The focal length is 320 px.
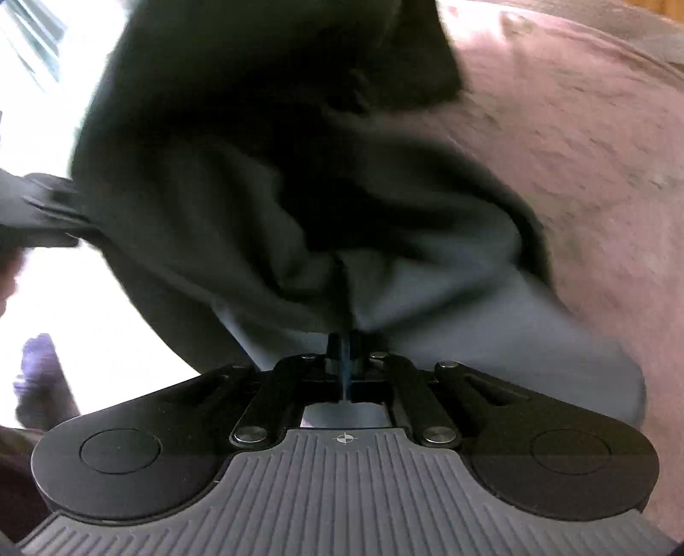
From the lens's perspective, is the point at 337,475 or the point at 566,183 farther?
the point at 566,183

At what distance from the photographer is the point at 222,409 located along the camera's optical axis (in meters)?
0.071

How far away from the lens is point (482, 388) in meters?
0.081

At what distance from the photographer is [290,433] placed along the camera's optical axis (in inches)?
2.44

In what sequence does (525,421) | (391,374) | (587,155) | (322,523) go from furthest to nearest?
1. (587,155)
2. (391,374)
3. (525,421)
4. (322,523)

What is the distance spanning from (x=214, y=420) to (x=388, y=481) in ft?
0.138

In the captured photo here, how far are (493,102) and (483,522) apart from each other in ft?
0.900

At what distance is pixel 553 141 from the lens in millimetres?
179

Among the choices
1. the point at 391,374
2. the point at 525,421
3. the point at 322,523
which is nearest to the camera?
the point at 322,523

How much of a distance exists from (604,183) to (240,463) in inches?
9.51

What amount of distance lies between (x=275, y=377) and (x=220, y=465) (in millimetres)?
39

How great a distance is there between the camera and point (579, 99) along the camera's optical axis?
17.9 cm

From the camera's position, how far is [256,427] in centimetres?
6.3

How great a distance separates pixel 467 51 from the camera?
241mm

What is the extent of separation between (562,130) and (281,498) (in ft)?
0.879

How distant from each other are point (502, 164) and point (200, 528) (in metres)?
0.240

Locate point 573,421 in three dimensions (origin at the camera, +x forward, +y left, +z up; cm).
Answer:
(5.6, -5.2, -3.1)

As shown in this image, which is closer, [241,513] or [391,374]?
[241,513]

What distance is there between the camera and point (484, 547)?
0.033 m

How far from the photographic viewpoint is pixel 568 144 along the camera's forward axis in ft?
0.568

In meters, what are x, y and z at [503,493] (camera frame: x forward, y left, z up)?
(0.043, -0.027, -0.036)

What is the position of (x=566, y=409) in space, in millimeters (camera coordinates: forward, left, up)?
(61, -53, -29)

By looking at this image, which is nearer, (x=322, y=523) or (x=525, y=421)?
(x=322, y=523)
